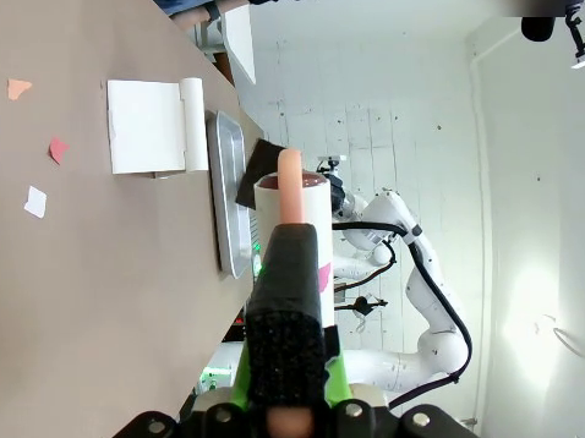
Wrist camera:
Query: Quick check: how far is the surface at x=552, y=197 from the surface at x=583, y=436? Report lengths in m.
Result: 1.524 m
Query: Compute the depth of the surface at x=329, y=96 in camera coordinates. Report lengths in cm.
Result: 394.0 cm
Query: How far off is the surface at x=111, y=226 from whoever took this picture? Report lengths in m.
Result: 0.431 m
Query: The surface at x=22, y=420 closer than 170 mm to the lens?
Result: Nope
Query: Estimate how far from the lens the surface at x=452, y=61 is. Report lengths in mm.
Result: 3746 mm
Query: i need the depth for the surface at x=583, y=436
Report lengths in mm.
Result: 2041 mm
